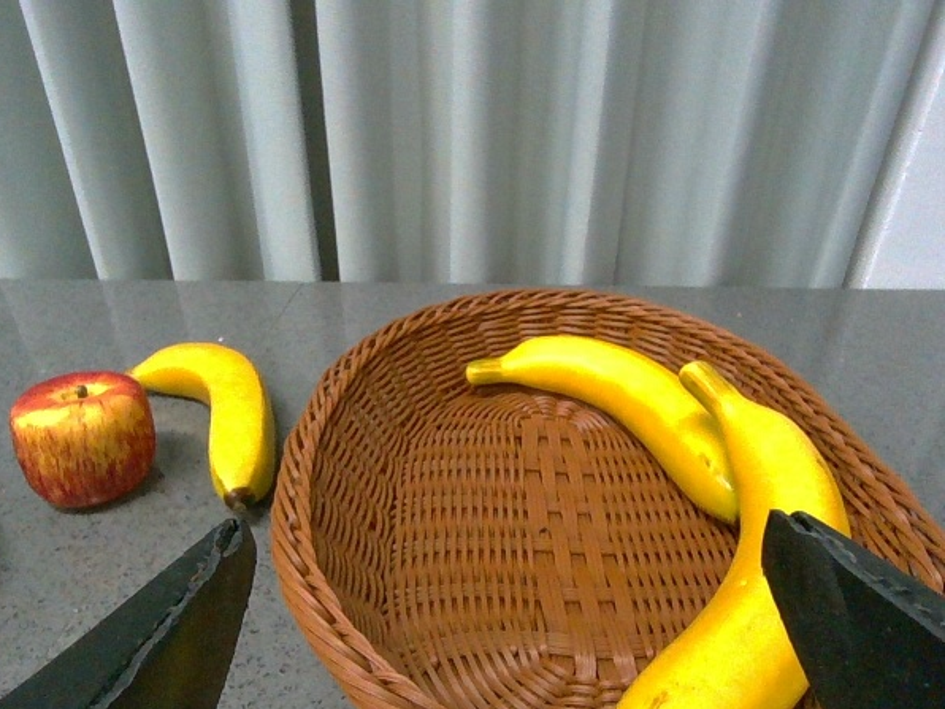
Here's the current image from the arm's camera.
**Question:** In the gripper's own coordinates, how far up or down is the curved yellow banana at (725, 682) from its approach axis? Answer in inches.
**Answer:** 4 down

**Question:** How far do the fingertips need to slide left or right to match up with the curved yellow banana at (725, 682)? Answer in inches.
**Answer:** 3 to the right

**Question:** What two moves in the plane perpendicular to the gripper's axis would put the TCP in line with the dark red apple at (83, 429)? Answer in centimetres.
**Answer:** 19 to the left, 11 down

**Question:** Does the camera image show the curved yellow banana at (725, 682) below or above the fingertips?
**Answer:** below

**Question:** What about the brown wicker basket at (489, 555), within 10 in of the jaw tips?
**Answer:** yes

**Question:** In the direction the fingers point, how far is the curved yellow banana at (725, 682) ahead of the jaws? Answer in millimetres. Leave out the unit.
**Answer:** 46

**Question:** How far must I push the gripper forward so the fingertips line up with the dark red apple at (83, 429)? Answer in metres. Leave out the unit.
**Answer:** 0.19

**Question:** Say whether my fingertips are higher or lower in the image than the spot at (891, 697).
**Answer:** higher

